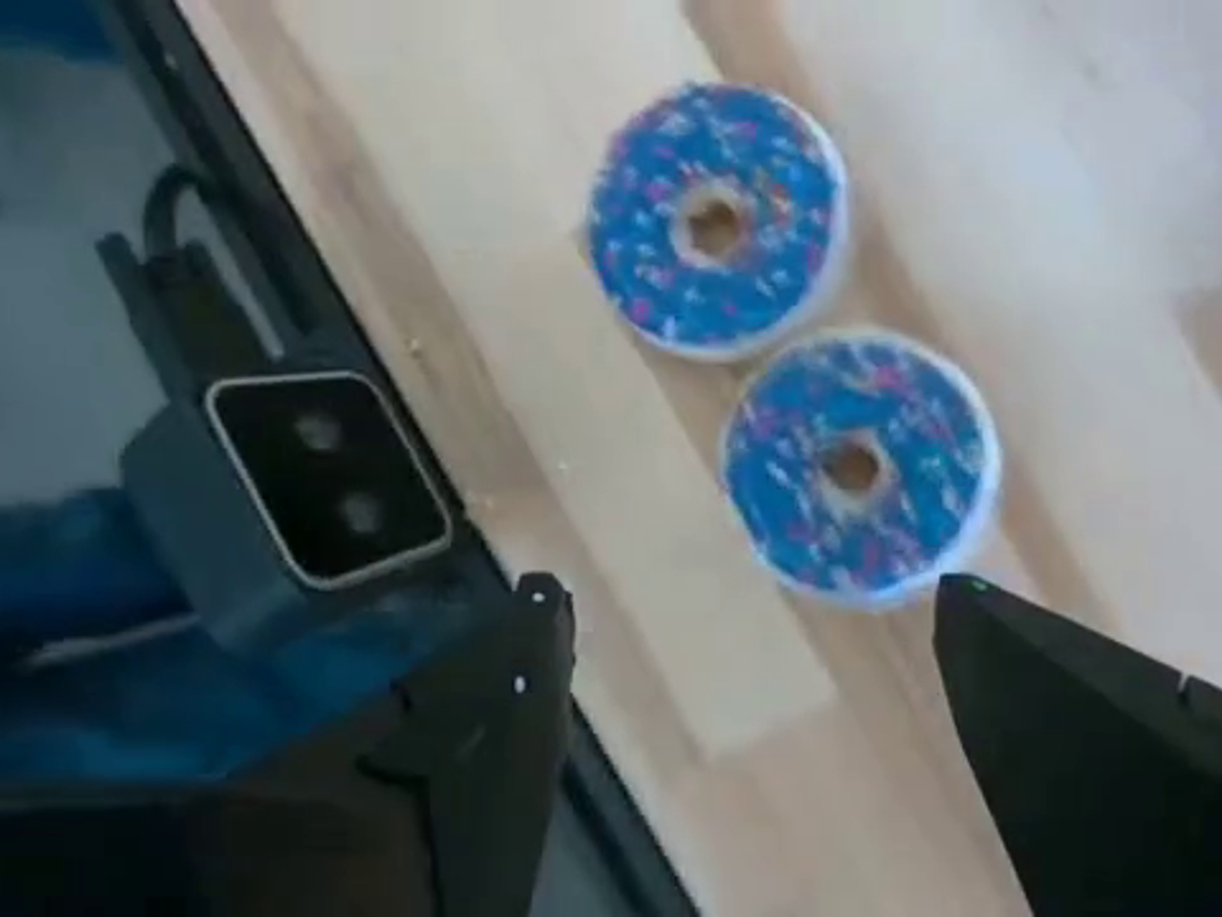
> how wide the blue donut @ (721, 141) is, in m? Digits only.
0.05
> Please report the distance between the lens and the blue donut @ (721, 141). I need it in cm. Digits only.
14
